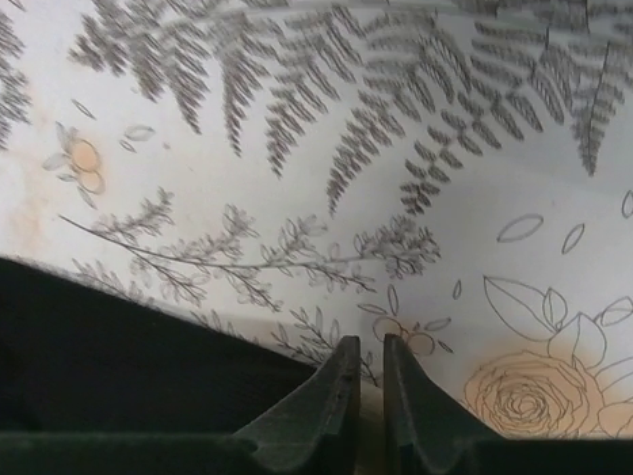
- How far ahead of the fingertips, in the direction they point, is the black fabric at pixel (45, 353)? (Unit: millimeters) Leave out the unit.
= 22
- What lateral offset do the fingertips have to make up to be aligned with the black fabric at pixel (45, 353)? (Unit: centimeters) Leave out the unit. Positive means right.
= -12
